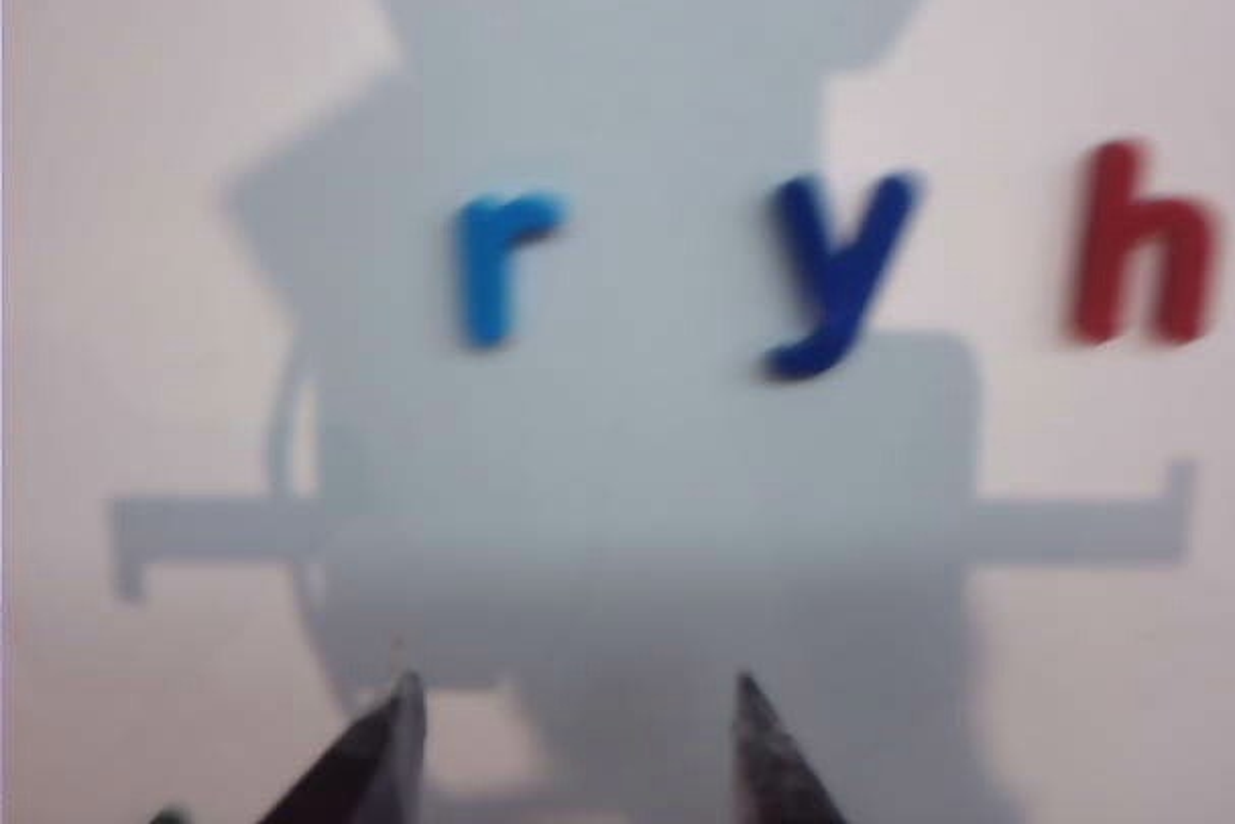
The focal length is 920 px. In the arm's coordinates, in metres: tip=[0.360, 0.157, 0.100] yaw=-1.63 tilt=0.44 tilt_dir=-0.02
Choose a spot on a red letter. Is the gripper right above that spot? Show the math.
Red letter: pixel (1124, 222)
Going straight down, the gripper lands at: (625, 503)
Offset right in the image: about 0.081 m
Offset up in the image: about 0.050 m
Image right, in the arm's axes = (cos(yaw), sin(yaw)) = (cos(-1.63), sin(-1.63)) = (-0.059, -0.998)
Image up, in the arm's axes = (-sin(yaw), cos(yaw)) = (0.998, -0.059)
Move = offset right * image right + offset up * image up = 0.081 * (-0.059, -0.998) + 0.050 * (0.998, -0.059) = (0.045, -0.084) m
Target = tip + move = (0.360, 0.157) + (0.045, -0.084) = (0.405, 0.073) m
Length of the move = sqrt(0.045^2 + (-0.084)^2) = 0.095 m
Lined up (within 0.02 m)? 0.095 >= 0.02, so no
